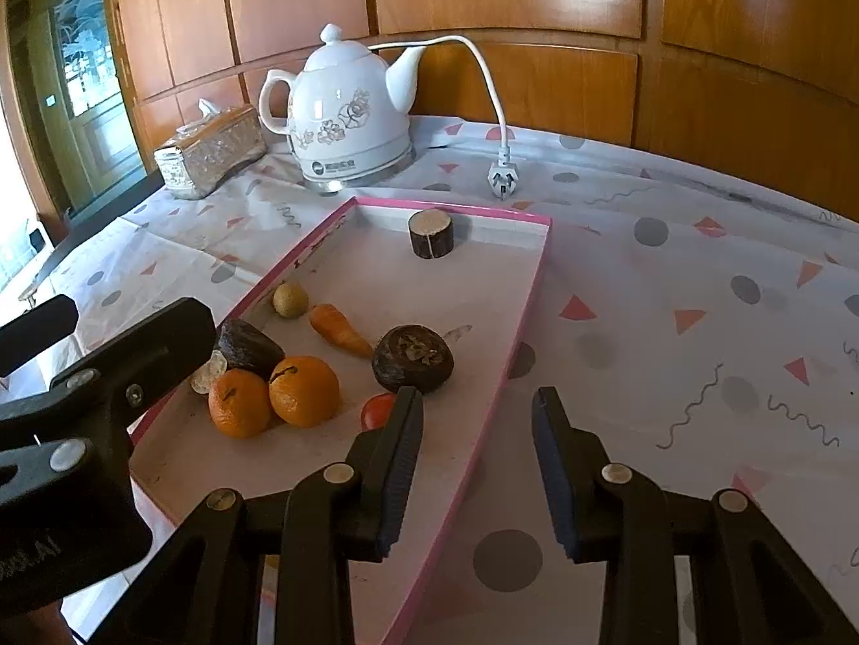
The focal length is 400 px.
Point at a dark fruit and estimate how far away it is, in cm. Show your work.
Pixel: (411, 354)
Edge pixels: (373, 356), (453, 361)
Apparent span = sqrt((453 - 373)^2 + (361 - 356)^2) = 80 px
True span ≈ 4.5 cm
Depth = focal length * true span / apparent span = 400 * 4.5 / 80 = 22.5 cm
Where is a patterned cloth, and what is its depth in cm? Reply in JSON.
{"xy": [735, 334], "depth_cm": 24.8}
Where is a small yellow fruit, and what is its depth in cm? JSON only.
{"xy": [288, 298], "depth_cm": 26.1}
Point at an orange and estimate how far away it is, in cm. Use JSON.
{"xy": [303, 383], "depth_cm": 18.9}
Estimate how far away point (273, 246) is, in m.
0.356
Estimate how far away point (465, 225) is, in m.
0.331
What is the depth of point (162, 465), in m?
0.173
